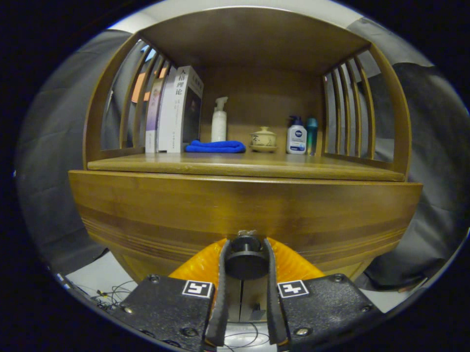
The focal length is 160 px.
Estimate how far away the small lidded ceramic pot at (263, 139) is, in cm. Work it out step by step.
True span ≈ 6.9 cm
Opposite edges: (251, 139), (276, 140)
Apparent span = √((276 − 251)² + (140 − 139)²) = 25 px
Distance = focal length × true span / apparent span = 160 × 6.9 / 25 = 44.2 cm
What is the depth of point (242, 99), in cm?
45.7
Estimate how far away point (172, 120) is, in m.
0.310
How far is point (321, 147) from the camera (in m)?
0.493
